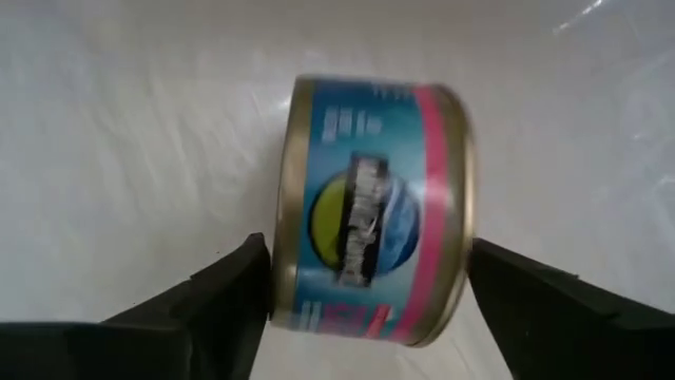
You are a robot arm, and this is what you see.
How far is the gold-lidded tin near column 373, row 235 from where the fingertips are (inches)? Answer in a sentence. The gold-lidded tin near column 373, row 235 lies roughly 1.1 in from the fingertips.
